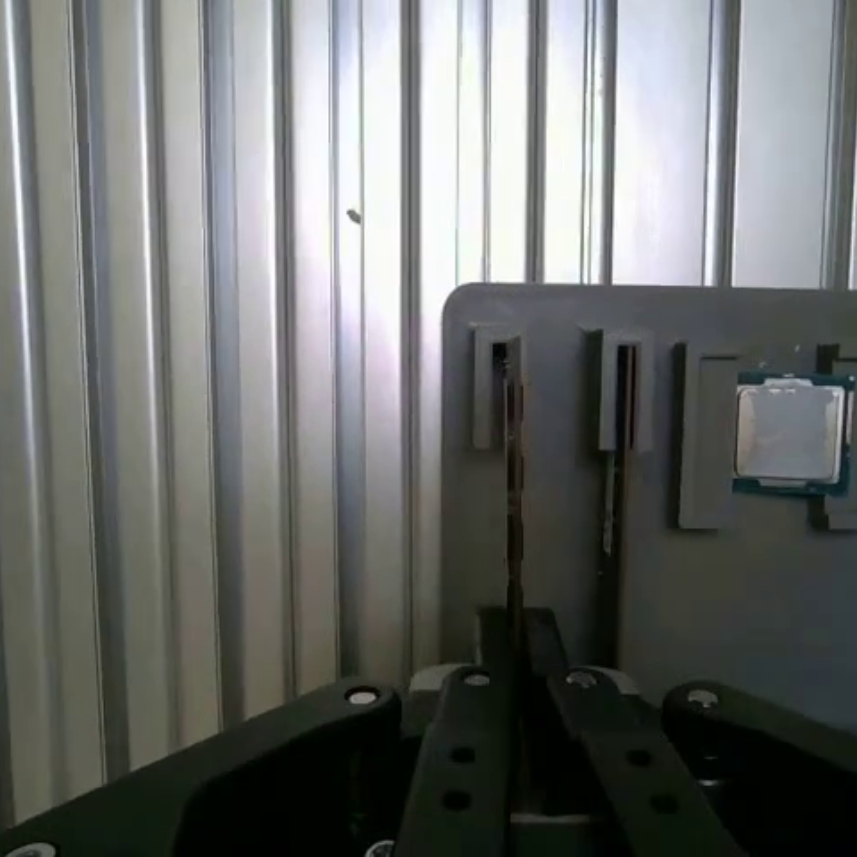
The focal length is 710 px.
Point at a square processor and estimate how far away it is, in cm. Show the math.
Pixel: (791, 441)
Opposite edges: (790, 493), (795, 375)
Size in the image = sqrt((795 - 790)^2 + (493 - 375)^2) = 118 px
Physical size: about 3.6 cm
Depth = focal length * physical size / size in the image = 710 * 3.6 / 118 = 21.7 cm
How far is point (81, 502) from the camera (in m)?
0.227
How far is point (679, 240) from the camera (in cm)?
22.4
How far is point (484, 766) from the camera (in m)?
0.090
